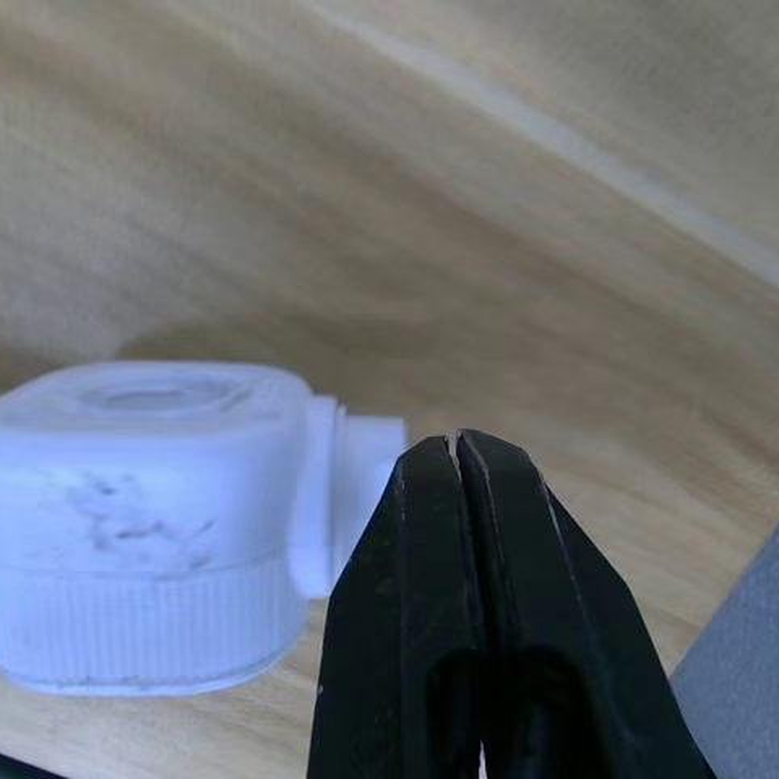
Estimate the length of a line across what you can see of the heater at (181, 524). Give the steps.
Actual size: about 5.5 cm
Edges: (181, 364), (181, 693)
Apparent size = 693 - 364 = 329 px
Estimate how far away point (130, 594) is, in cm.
8.5
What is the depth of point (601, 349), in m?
0.14
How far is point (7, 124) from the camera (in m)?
0.12
